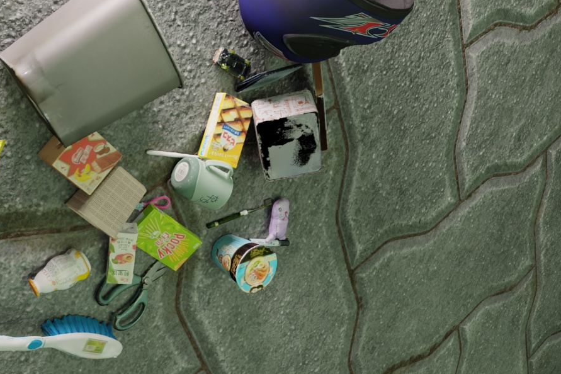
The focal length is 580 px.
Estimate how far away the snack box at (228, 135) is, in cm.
120.1
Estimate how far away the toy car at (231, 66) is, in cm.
117.1
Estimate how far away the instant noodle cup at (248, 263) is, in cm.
127.3
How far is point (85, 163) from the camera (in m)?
0.976
